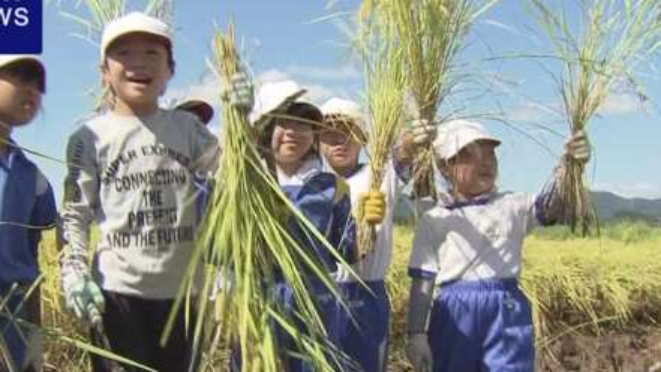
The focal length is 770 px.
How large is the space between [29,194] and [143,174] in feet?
1.19

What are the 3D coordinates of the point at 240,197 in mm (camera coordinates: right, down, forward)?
(-257, 33, 2249)

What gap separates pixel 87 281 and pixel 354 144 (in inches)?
45.3

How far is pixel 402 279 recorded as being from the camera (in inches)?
230

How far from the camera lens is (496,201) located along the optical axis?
9.44 feet

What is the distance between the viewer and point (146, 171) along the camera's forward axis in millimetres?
2624

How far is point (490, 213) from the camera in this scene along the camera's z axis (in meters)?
2.85

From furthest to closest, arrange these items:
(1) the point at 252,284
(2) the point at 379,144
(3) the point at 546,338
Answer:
(3) the point at 546,338, (2) the point at 379,144, (1) the point at 252,284

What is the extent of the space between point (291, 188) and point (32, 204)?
2.78ft

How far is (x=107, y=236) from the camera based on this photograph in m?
2.63

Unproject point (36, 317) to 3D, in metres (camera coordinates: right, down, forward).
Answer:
(-0.97, 0.43, 2.63)

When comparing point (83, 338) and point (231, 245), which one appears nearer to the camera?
point (231, 245)

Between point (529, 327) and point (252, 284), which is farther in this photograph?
point (529, 327)

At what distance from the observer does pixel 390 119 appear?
261 centimetres

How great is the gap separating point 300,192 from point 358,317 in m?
0.56

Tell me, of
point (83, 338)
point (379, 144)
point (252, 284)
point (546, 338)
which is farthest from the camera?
point (546, 338)

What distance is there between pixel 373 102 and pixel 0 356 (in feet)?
4.54

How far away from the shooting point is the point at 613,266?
6784mm

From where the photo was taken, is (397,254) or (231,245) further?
(397,254)

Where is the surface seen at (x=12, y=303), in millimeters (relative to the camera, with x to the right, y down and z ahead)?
(-1022, 380, 2567)

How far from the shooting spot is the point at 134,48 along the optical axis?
2.61m

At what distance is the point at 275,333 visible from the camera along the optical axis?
231 cm

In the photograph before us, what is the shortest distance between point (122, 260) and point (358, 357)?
3.06 ft
